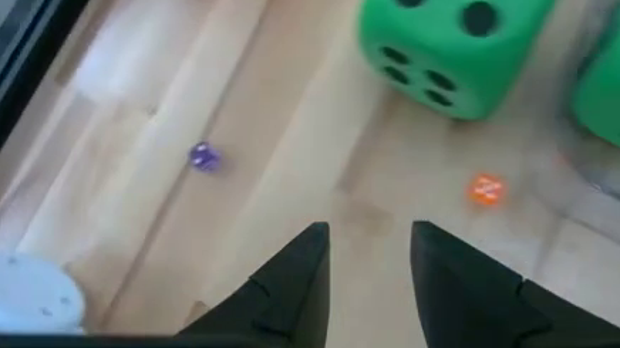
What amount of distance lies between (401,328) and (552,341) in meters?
0.205

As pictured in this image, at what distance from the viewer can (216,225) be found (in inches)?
11.20

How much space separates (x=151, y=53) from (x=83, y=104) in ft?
0.195

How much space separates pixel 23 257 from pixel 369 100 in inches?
9.02

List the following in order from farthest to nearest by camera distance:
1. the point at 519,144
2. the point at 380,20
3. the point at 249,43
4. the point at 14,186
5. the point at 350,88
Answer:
the point at 14,186 → the point at 249,43 → the point at 350,88 → the point at 519,144 → the point at 380,20

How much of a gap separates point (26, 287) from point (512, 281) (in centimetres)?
27.4

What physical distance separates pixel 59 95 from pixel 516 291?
0.339 meters

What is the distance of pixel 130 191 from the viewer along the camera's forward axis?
0.992ft

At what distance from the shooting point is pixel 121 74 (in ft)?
1.048

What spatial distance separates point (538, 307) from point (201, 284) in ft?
0.790

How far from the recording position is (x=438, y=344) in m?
0.089

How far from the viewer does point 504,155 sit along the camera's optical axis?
0.825 feet

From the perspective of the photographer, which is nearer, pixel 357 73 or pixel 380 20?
pixel 380 20

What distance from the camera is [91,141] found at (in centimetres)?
31.5

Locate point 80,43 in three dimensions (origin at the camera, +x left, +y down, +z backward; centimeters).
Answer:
(16.4, -9.4, -33.2)

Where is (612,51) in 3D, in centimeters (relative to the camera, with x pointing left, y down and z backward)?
(-12.2, -4.9, -17.8)

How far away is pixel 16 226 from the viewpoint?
1.042ft

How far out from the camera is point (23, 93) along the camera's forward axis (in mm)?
328

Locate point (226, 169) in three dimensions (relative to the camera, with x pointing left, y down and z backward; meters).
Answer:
(0.051, -0.003, -0.289)

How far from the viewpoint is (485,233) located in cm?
24.7

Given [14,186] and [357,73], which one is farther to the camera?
[14,186]

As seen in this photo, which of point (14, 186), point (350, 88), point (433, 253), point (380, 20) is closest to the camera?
point (433, 253)
